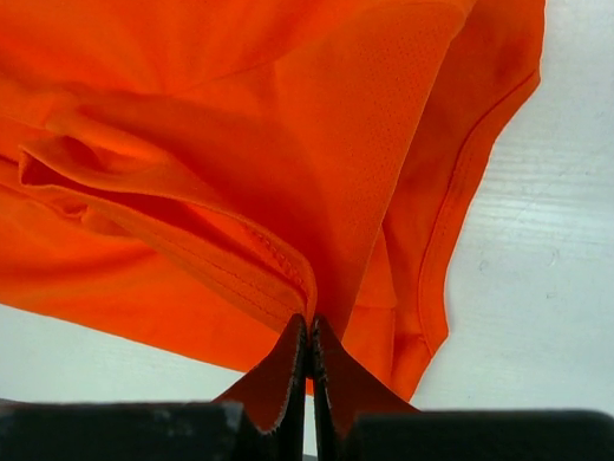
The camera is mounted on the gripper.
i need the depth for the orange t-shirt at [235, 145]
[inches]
8.3 in

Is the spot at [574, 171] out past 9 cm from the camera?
yes

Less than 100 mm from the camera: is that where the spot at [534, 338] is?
no

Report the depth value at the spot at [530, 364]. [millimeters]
254 mm

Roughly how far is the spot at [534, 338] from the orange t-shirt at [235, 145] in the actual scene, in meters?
0.188 m

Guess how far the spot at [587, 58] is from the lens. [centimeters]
19.7 cm

